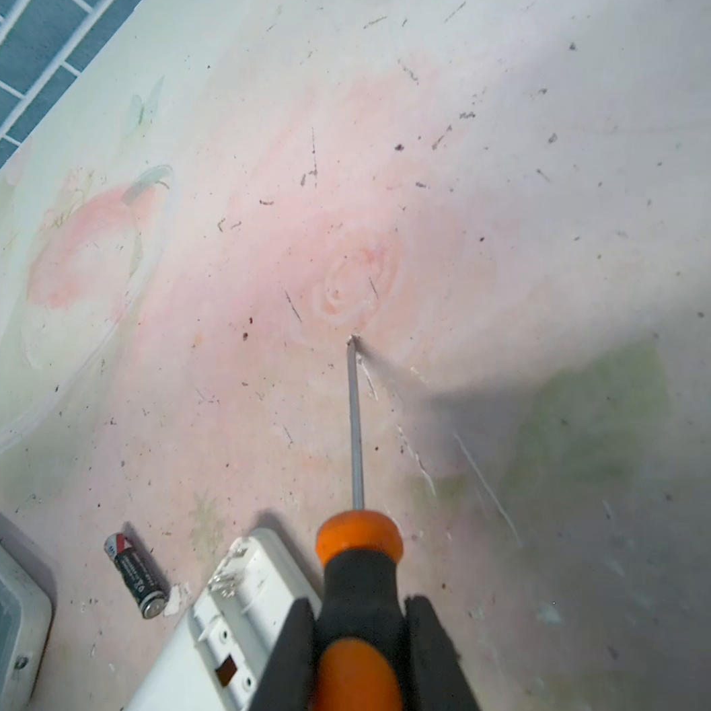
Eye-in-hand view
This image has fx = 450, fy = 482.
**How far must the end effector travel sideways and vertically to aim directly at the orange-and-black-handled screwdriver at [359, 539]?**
right: 0.1 inches, then up: 0.5 inches

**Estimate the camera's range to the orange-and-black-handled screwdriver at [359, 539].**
3.8 inches

